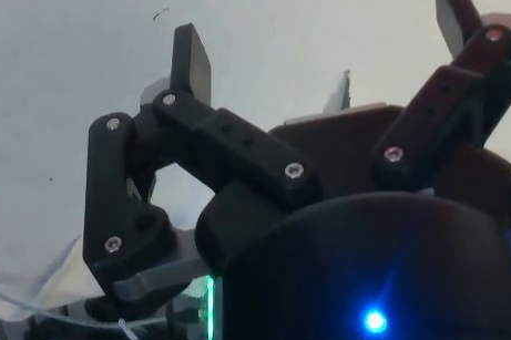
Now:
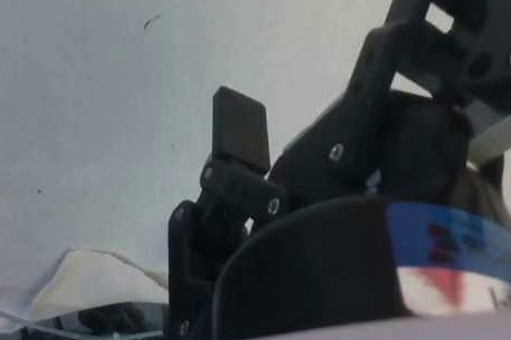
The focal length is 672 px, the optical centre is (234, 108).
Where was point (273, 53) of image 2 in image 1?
[272, 44]
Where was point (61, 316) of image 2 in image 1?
[68, 305]
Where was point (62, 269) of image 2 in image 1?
[71, 257]
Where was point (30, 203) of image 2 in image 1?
[41, 190]
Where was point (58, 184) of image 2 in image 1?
[68, 172]
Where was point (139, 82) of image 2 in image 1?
[146, 72]
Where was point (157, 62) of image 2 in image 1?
[164, 53]
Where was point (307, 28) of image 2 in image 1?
[304, 20]
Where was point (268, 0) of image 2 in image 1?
out of view
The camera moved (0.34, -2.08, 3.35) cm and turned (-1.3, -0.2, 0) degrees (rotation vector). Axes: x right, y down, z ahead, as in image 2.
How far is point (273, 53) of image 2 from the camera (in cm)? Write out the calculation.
In image 1: (272, 44)
Lens distortion: small
Corrected for the turn = (272, 44) rotated by (1.3, 0.2, 0) degrees = (274, 29)
Shift in y = 29 - 53 = -24 px
Pixels from centre = 29 - 108 = -79 px
Depth = (focal length * move down - pixels from centre * move ahead) / shift = (672 * (-2.08) - (-79) * 3.35) / (-24) = (-1397.76 - (-264.65)) / (-24) = -1133.11 / (-24) = 47.2 cm
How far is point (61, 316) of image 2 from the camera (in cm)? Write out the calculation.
In image 1: (68, 305)
Lens distortion: small
Corrected for the turn = (68, 305) rotated by (1.3, 0.2, 0) degrees = (72, 288)
Shift in y = 288 - 316 = -28 px
Pixels from centre = 288 - 108 = 180 px
Depth = (focal length * move down - pixels from centre * move ahead) / shift = (672 * (-2.08) - 180 * 3.35) / (-28) = (-1397.76 - 603) / (-28) = -2000.76 / (-28) = 71.5 cm
